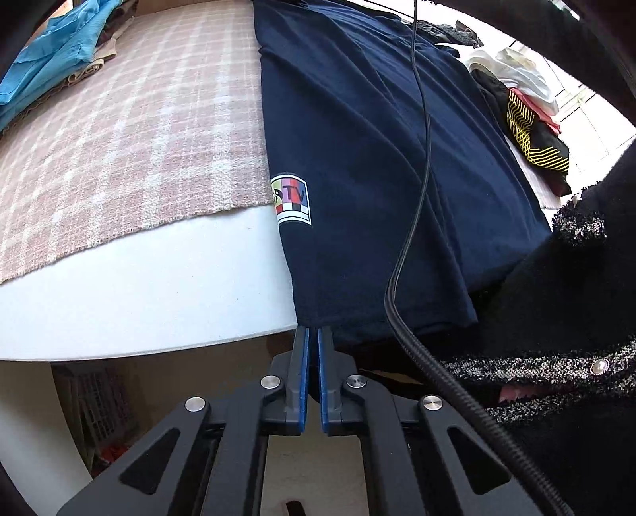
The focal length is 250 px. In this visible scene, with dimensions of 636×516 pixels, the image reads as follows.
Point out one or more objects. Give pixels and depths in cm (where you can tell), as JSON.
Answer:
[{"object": "black cable", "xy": [428, 158]}, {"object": "navy T-shirt", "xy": [357, 139], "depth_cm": 16.1}]

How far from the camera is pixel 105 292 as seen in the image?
0.10 m

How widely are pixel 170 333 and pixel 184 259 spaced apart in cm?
4.2

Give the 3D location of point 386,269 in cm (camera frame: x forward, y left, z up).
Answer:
(14.5, -4.4, 0.0)

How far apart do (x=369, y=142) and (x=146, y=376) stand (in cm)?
93.5

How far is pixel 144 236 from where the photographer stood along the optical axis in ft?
0.39

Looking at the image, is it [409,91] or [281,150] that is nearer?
[281,150]

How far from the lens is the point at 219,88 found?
0.16 meters

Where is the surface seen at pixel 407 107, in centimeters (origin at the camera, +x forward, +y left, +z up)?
(20.7, -10.0, 17.4)

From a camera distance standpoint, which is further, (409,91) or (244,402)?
(409,91)

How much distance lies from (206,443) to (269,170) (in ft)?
0.48

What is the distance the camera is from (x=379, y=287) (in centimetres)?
14.2

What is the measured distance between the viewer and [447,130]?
0.698 ft

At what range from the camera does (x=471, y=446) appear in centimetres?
4.2

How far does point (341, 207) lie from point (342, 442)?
1105 millimetres

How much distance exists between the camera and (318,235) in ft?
0.46

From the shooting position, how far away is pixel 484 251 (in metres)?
0.18
